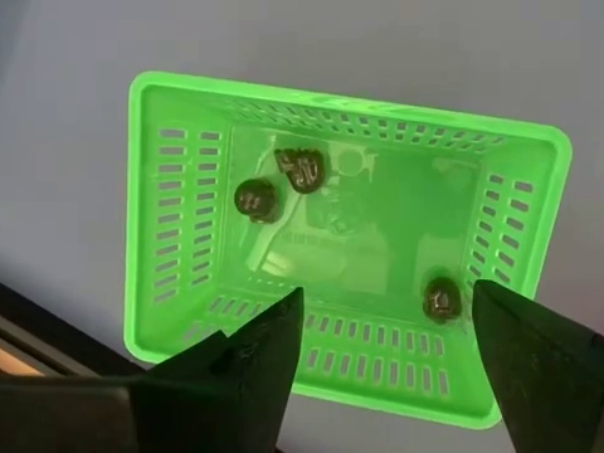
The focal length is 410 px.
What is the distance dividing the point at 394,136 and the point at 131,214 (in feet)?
0.355

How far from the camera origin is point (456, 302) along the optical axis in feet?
0.612

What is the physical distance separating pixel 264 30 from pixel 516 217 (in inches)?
5.50

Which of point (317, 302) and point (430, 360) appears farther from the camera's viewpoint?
point (317, 302)

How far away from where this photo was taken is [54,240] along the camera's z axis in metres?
0.241

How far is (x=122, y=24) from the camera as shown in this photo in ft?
0.682

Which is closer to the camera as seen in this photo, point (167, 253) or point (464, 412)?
point (464, 412)

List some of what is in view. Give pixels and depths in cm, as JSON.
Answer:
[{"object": "green tray", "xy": [188, 200], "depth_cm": 18.6}]

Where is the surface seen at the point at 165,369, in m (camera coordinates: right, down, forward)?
(-0.020, 0.022, 0.063)

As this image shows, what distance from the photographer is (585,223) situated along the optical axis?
0.176 m

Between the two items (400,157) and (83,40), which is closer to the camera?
(400,157)

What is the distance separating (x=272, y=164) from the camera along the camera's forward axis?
0.663ft

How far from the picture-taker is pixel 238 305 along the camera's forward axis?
0.209m

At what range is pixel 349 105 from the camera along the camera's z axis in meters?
0.135

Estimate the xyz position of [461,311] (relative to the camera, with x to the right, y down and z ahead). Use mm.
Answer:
(76, 41, 188)

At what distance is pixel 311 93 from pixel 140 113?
63 mm

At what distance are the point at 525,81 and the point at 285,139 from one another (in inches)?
4.42

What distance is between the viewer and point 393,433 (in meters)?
0.218
